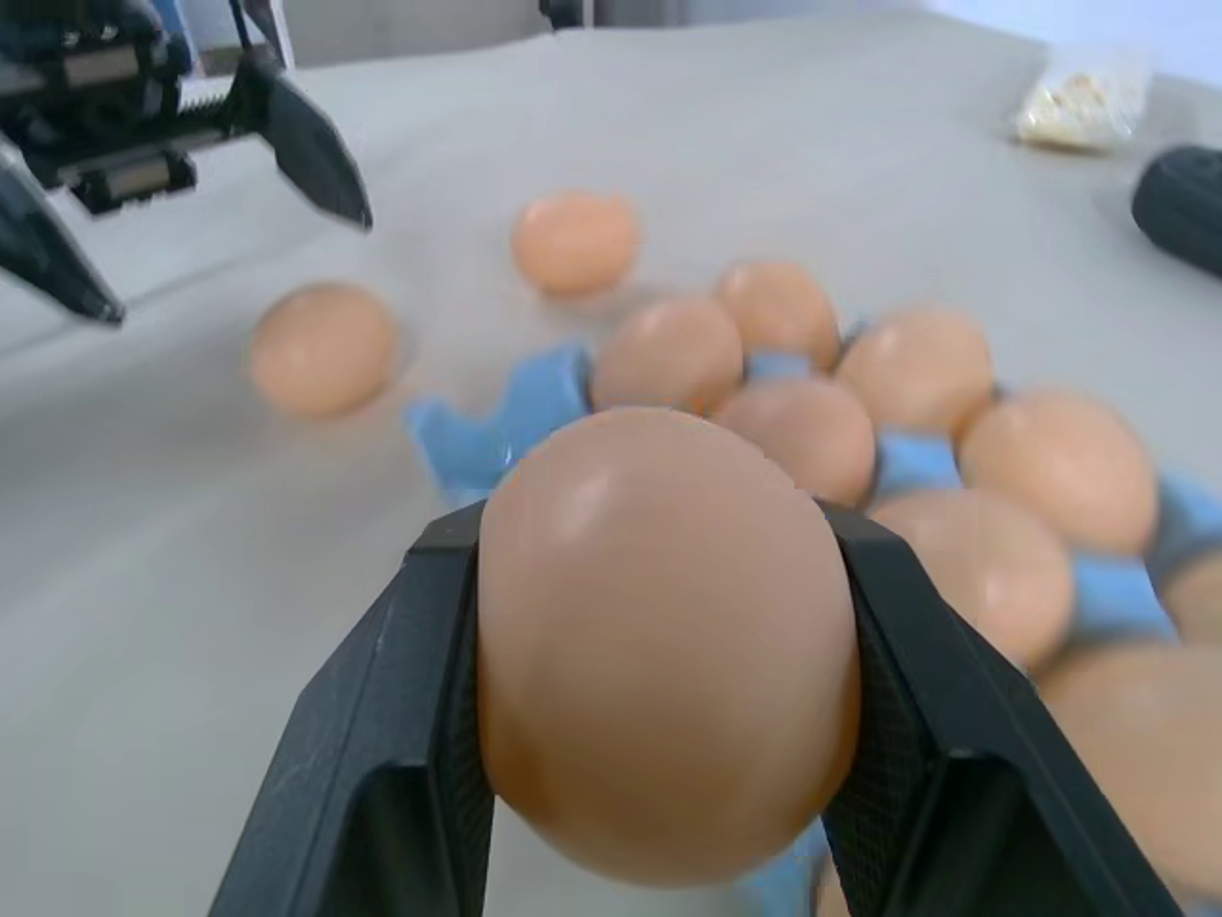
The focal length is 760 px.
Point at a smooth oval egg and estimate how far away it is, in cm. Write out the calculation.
Pixel: (676, 352)
Edge pixels: (603, 351), (744, 356)
Size in the image = sqrt((744 - 603)**2 + (356 - 351)**2) = 141 px
True size ~ 4.0 cm
Depth = focal length * true size / size in the image = 760 * 4.0 / 141 = 21.6 cm
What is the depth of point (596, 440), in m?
0.07
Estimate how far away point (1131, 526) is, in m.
0.16
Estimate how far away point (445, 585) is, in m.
0.07
